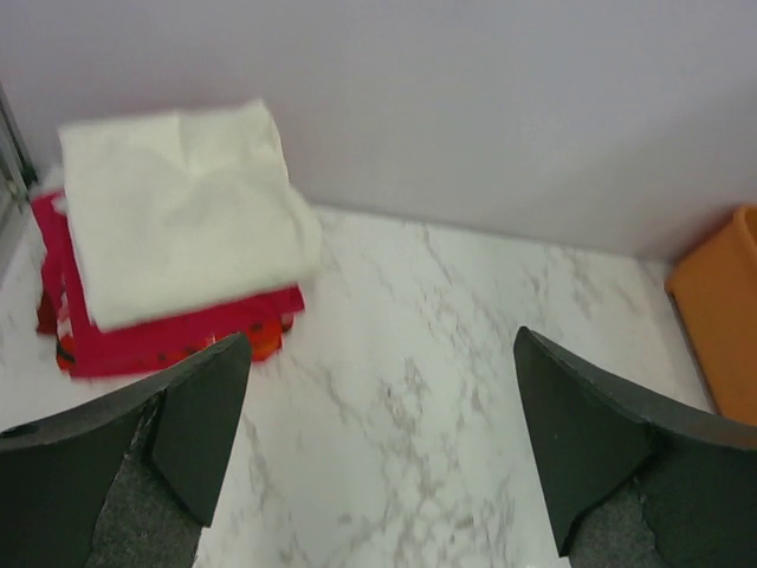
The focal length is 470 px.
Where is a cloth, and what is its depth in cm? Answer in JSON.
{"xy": [182, 198], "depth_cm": 38.9}
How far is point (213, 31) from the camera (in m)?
0.433
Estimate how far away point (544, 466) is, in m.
0.123
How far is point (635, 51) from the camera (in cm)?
48.3
